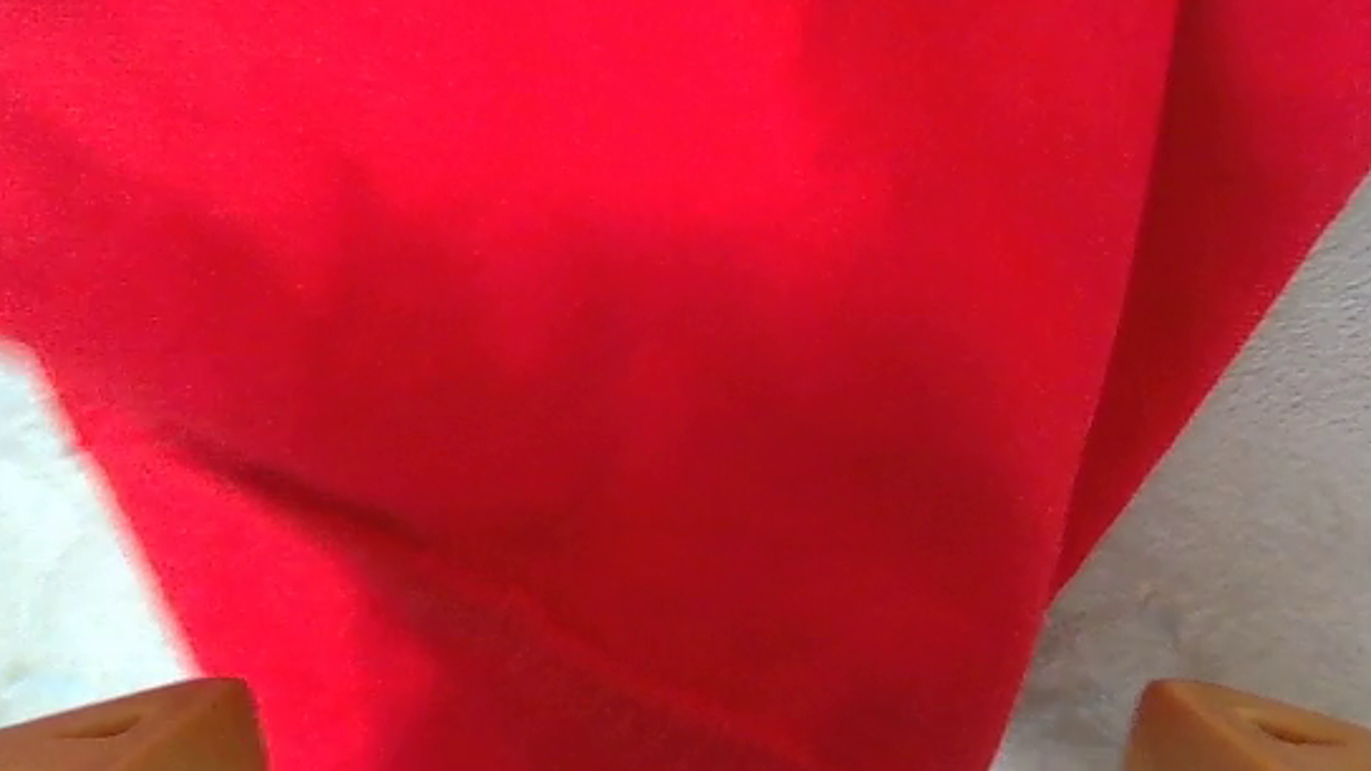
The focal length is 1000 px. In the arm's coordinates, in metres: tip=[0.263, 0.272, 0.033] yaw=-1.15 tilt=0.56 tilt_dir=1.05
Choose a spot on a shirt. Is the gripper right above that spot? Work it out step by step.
Shirt: at (717, 726)
Spot straight below the gripper: (744, 674)
Error right in the image ≈ -0.002 m
Error up in the image ≈ -0.005 m
Image right, in the arm's axes = (cos(yaw), sin(yaw)) = (cos(-1.15), sin(-1.15)) = (0.408, -0.913)
Image up, in the arm's axes = (-sin(yaw), cos(yaw)) = (0.913, 0.408)
Move = error right * image right + error up * image up = -0.002 * (0.408, -0.913) + (-0.005) * (0.913, 0.408) = (-0.005, 0.000) m
Goal = tip + move = (0.263, 0.272) + (-0.005, 0.000) = (0.258, 0.272) m
Length of the move = sqrt((-0.005)^2 + 0.000^2) = 0.005 m
Lined up (within 0.02 m)? 0.005 < 0.02, so yes
